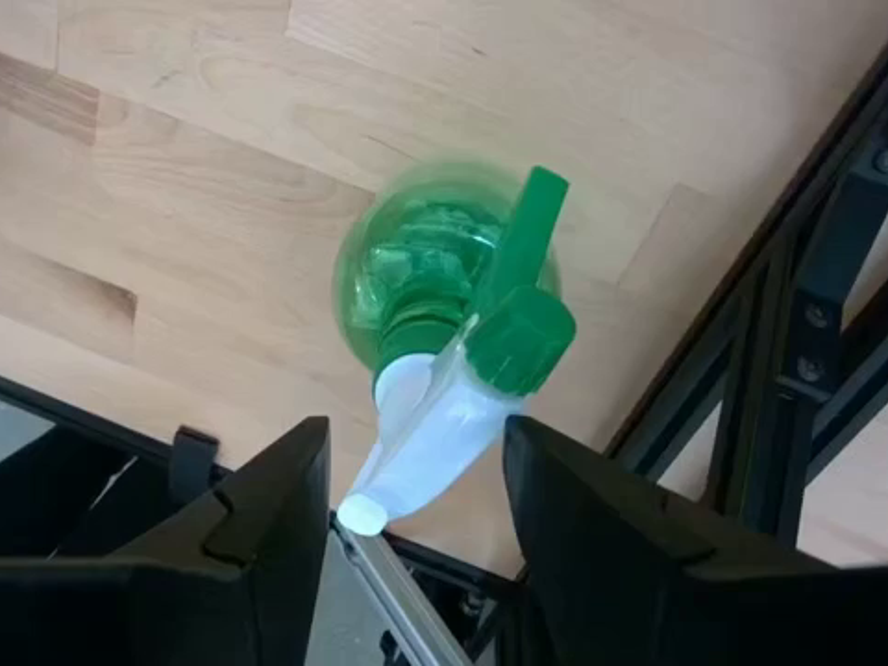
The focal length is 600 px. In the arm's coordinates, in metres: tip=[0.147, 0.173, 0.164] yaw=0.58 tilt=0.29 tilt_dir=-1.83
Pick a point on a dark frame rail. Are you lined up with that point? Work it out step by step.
Dark frame rail: pixel (798, 317)
Where the gripper would land: (468, 174)
Error right in the picture ≈ 0.118 m
Error up in the picture ≈ -0.028 m
Picture right, in the arm's axes = (cos(yaw), sin(yaw)) = (cos(0.58), sin(0.58)) = (0.836, 0.548)
Picture up, in the arm's axes = (-sin(yaw), cos(yaw)) = (-0.548, 0.836)
Move = error right × picture right + error up × picture up = 0.118 × (0.836, 0.548) + (-0.028) × (-0.548, 0.836) = (0.114, 0.041) m
New position = tip + move = (0.147, 0.173) + (0.114, 0.041) = (0.261, 0.214) m
Length of the move = √(0.114² + 0.041²) = 0.121 m
Lined up (within 0.02 m)? 0.121 ≥ 0.02, so no
